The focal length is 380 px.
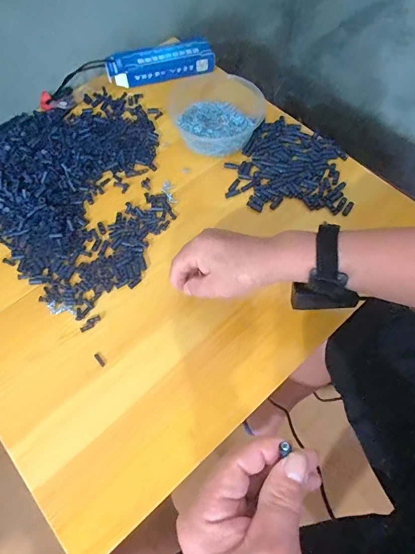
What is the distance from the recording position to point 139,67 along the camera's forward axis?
63.4cm

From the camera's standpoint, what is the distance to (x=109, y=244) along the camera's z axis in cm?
51.2

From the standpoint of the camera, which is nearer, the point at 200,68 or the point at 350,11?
the point at 200,68

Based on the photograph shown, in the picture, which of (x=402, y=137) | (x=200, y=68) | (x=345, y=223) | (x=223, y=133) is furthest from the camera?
(x=402, y=137)

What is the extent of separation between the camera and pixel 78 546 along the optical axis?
0.365 m

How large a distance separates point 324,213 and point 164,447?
36.3 centimetres

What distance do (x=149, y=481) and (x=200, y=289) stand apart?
0.205 m

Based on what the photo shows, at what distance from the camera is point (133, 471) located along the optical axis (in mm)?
393

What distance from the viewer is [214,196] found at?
545mm

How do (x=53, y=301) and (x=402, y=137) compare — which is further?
(x=402, y=137)

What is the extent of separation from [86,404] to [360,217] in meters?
0.423

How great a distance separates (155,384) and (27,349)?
0.535ft

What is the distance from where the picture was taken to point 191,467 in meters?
0.394

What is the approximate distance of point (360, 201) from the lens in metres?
0.529

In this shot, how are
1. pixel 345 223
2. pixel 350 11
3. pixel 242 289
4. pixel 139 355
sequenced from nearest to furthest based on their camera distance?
1. pixel 242 289
2. pixel 139 355
3. pixel 345 223
4. pixel 350 11

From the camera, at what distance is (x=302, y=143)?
0.580 meters

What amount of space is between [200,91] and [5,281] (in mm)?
414

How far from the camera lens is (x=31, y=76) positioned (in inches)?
24.09

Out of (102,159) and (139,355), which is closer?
(139,355)

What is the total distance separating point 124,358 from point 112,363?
1.6 cm

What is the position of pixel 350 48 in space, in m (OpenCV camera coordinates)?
(0.306, -0.490, 0.810)

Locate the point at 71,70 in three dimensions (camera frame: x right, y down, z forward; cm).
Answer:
(-22.9, -34.7, 63.5)

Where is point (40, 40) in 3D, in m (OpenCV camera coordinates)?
(-0.263, -0.373, 0.597)
